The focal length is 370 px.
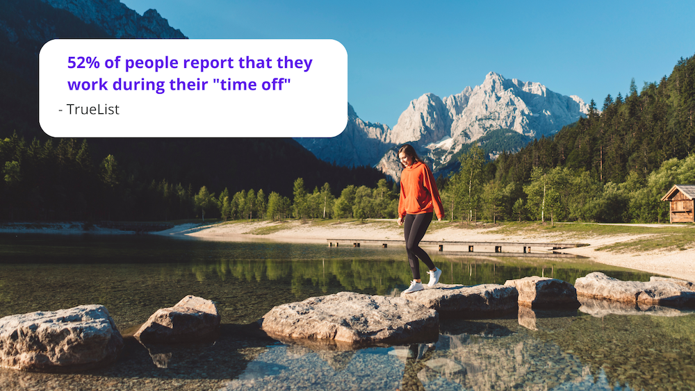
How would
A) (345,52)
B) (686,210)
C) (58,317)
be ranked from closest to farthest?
1. (58,317)
2. (345,52)
3. (686,210)

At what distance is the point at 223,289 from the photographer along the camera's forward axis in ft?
42.2

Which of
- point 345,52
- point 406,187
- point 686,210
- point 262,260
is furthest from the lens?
point 686,210

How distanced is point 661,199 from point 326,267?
6250cm

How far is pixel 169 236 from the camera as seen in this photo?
256ft

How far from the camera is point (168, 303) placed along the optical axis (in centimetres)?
1020

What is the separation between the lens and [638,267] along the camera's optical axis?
20875mm

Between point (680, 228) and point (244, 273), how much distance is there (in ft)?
138

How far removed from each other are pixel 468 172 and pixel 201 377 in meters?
67.4

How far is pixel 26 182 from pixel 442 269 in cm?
9100

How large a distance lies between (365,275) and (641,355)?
11850 millimetres

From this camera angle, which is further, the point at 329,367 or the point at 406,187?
the point at 406,187

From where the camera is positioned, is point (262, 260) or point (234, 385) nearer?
point (234, 385)

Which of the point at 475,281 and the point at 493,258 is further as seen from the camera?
the point at 493,258

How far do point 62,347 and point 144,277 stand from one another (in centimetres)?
1139

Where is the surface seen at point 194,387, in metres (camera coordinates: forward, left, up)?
(4.53, 1.89, -2.36)

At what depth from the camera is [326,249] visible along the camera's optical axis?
39312mm

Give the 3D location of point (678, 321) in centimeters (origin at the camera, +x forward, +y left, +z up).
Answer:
(832, -749, -285)

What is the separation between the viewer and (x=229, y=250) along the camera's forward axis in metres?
36.3

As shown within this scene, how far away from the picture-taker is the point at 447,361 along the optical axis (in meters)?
5.52

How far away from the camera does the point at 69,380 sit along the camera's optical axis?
4.75 meters

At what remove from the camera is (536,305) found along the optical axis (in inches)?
399

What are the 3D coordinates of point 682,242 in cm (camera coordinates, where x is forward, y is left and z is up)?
(2494, -2274, -316)
